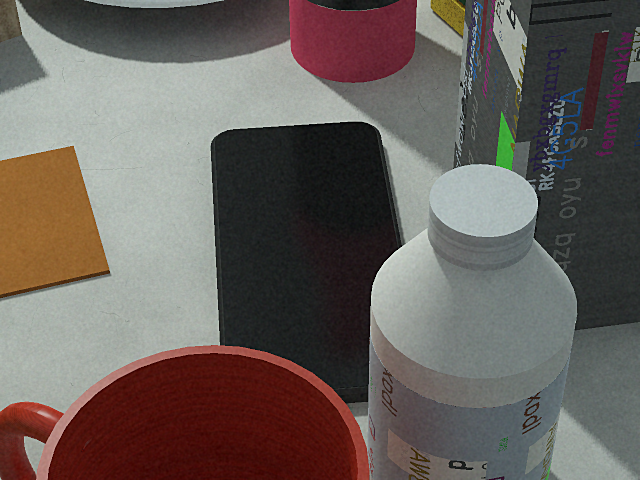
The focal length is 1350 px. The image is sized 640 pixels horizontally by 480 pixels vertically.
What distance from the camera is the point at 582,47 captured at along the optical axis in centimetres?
42.1

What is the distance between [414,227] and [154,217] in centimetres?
10.9

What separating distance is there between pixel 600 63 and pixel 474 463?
0.431 ft

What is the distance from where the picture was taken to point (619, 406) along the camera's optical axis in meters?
0.490

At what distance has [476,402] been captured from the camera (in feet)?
1.273

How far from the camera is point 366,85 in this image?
2.060ft

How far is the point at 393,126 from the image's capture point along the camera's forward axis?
0.606 m

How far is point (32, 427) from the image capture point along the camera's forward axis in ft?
1.253

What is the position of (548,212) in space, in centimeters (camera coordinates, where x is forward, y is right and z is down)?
(46.9, 7.9, -1.0)

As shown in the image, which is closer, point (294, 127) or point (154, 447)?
point (154, 447)

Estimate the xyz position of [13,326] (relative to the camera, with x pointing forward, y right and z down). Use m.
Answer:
(0.521, -0.118, 0.033)

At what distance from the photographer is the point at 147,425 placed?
0.396 m

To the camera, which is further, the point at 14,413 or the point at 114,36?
the point at 114,36

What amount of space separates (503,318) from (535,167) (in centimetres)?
9.1

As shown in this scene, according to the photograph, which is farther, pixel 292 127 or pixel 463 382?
pixel 292 127

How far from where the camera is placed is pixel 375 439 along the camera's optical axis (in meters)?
0.432
